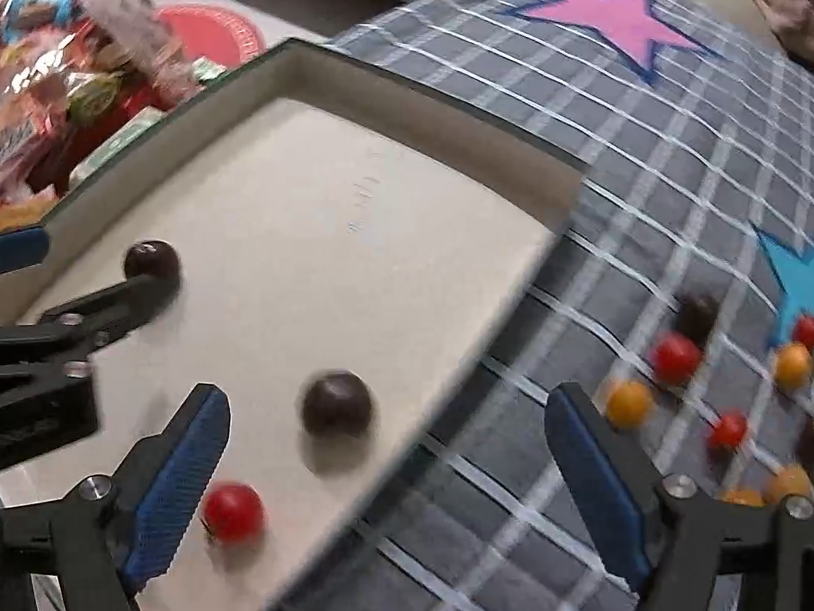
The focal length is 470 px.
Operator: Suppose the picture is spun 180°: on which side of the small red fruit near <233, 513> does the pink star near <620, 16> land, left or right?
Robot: left
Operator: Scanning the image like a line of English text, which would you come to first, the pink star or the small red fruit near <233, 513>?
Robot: the small red fruit
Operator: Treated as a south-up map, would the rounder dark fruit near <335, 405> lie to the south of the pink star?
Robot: no
